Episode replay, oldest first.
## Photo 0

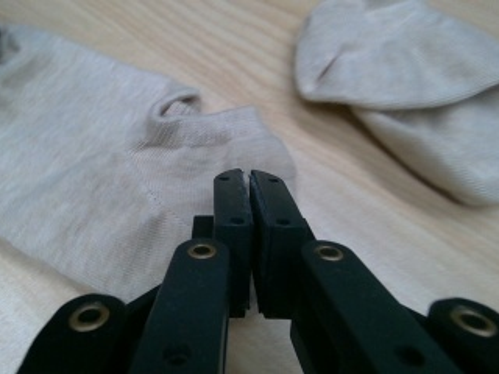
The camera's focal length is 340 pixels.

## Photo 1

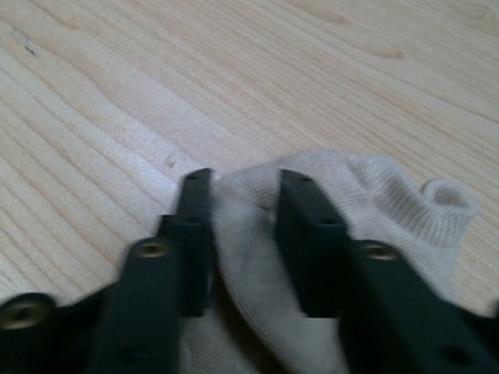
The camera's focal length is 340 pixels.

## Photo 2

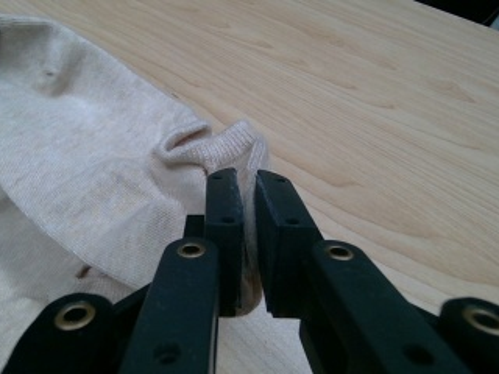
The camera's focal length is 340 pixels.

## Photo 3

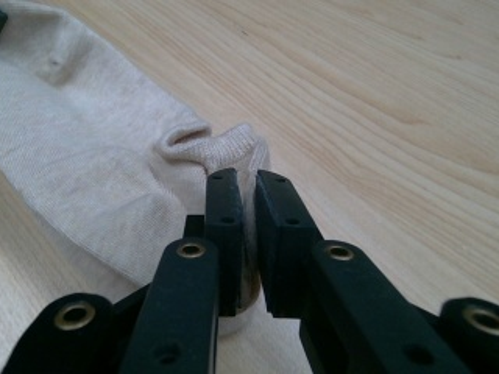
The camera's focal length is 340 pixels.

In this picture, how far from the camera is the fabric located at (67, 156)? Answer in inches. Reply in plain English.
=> Roughly 4.6in from the viewpoint.
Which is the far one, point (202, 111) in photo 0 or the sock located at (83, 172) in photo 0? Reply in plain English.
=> Probably point (202, 111) in photo 0.
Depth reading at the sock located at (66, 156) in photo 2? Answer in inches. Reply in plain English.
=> I'd say 4.7in.
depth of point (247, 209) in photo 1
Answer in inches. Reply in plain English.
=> Maybe 3.8in.
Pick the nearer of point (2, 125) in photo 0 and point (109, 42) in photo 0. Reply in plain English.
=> That would be point (2, 125) in photo 0.
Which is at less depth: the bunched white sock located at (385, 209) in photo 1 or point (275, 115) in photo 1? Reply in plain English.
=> The bunched white sock located at (385, 209) in photo 1 is closer.
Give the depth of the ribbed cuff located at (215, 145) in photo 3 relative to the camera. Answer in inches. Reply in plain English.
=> Roughly 4.2in from the viewpoint.
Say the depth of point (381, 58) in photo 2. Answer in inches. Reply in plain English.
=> Depth: 12.7in.
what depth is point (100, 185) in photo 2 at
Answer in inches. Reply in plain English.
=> It's 4.2in away.
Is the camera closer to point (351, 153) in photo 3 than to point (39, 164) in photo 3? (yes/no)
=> no
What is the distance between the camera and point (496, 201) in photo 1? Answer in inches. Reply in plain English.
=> Roughly 5.7in from the viewpoint.
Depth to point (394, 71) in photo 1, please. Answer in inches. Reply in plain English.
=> Point (394, 71) in photo 1 sits about 6.6in away.
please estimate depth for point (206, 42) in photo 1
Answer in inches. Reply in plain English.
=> Somewhere near 5.8in.
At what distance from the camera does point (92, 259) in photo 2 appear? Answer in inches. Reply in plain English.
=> It's roughly 3.6in from the lens.
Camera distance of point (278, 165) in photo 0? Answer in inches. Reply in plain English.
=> Roughly 4.4in from the viewpoint.
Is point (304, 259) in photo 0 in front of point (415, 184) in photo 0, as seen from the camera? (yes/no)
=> yes
